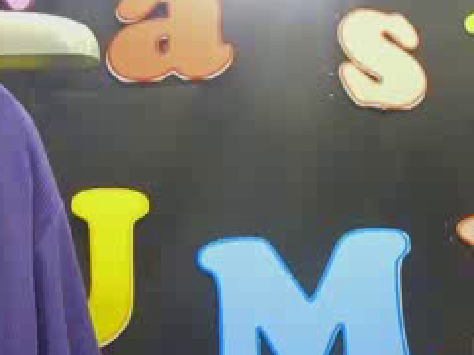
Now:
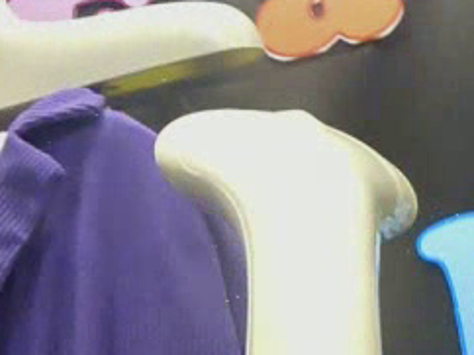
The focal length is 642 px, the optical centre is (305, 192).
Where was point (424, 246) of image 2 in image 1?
[203, 257]
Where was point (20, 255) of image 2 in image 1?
out of view
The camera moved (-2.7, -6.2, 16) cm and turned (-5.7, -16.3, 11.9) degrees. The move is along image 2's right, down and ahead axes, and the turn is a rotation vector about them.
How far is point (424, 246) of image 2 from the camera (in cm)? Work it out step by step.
Match in image 1: (203, 257)
Lens distortion: too large to triangulate
Estimated depth ≈ 84.7 cm
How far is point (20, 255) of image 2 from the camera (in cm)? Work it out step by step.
Match in image 1: out of view, so can't triangulate
Estimated depth ≈ 30.8 cm
